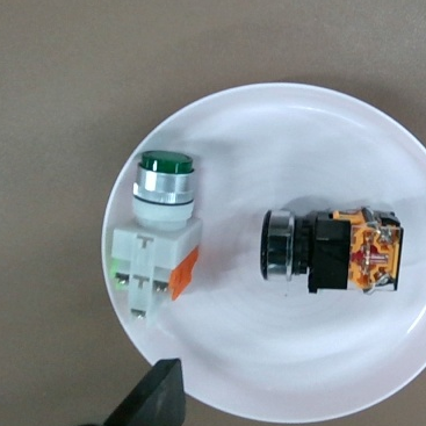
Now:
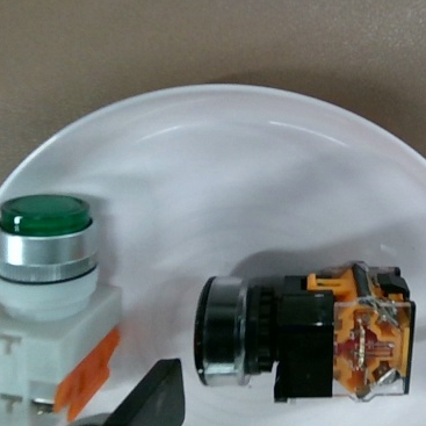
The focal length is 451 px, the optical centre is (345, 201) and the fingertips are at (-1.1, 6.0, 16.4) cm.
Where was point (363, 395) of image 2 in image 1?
[367, 290]
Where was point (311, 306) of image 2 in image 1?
[336, 227]
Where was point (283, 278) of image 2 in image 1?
[316, 213]
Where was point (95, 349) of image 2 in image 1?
[188, 257]
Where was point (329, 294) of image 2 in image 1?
[347, 222]
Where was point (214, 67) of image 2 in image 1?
[277, 72]
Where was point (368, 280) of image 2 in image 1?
[373, 217]
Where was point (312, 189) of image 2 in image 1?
[338, 155]
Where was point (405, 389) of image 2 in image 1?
[395, 287]
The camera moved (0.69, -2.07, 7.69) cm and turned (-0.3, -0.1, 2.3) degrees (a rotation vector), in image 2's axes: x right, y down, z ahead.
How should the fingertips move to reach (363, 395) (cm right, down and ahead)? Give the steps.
In image 1: (367, 290)
Lens distortion: small
Corrected for the turn = (367, 290) rotated by (0.3, 0.1, -2.3) degrees = (371, 287)
Shift in y = 287 - 395 = -108 px
Pixels from centre = 287 - 201 = 86 px
Depth = (focal length * move down - pixels from centre * move ahead) / shift = (451 * (-2.07) - 86 * 7.69) / (-108) = (-933.57 - 661.34) / (-108) = -1594.91 / (-108) = 14.8 cm
Right of the camera = (x - centre x) * depth / focal length = (363 - 345) * 14.8 / 451 = 0.6 cm
Down from the camera = (y - centre y) * depth / focal length = (395 - 201) * 14.8 / 451 = 6.4 cm
From the fingertips = (right, down, depth) - fingertips = (0.6, 6.4, 14.8) - (-1.1, 6.0, 16.4) = (1.7, 0.4, -1.6) cm
Between the fingers? yes
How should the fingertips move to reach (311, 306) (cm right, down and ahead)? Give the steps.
In image 1: (336, 227)
Lens distortion: small
Corrected for the turn = (336, 227) rotated by (0.3, 0.1, -2.3) degrees = (338, 225)
Shift in y = 225 - 306 = -81 px
Pixels from centre = 225 - 201 = 24 px
Depth = (focal length * move down - pixels from centre * move ahead) / shift = (451 * (-2.07) - 24 * 7.69) / (-81) = (-933.57 - 184.56) / (-81) = -1118.13 / (-81) = 13.8 cm
Right of the camera = (x - centre x) * depth / focal length = (311 - 345) * 13.8 / 451 = -1.0 cm
Down from the camera = (y - centre y) * depth / focal length = (306 - 201) * 13.8 / 451 = 3.2 cm
From the fingertips = (right, down, depth) - fingertips = (-1.0, 3.2, 13.8) - (-1.1, 6.0, 16.4) = (0.1, -2.8, -2.6) cm
Between the fingers? no
